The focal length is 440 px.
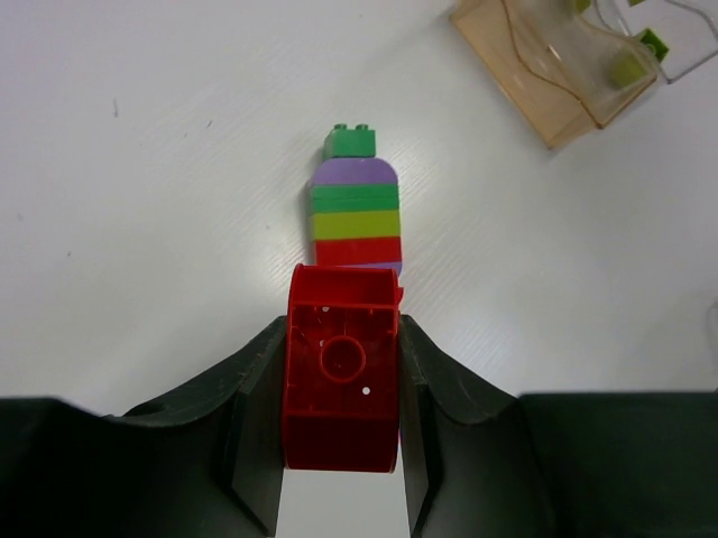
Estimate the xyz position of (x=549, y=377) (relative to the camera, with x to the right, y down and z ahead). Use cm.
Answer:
(16.4, 9.5, 38.6)

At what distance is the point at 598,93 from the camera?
42.2 cm

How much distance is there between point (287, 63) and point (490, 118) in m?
0.183

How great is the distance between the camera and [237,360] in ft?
0.331

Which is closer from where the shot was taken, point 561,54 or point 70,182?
point 70,182

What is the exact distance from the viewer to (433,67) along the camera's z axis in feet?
1.261

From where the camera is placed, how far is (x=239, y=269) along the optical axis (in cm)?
33.4

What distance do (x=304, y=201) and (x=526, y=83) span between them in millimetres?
238

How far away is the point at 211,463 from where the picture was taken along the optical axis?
0.066 m

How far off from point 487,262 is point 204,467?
1.136 ft

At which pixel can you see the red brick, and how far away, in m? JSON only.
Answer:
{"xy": [342, 381], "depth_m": 0.120}

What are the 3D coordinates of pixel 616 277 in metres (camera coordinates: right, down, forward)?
(0.238, 0.007, 0.411)

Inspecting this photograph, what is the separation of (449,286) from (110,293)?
0.260m

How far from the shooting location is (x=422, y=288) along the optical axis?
366 millimetres

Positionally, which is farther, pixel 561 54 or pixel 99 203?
pixel 561 54

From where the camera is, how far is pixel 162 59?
13.08 inches

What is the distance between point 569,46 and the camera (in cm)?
41.9

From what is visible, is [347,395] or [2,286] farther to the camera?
[2,286]
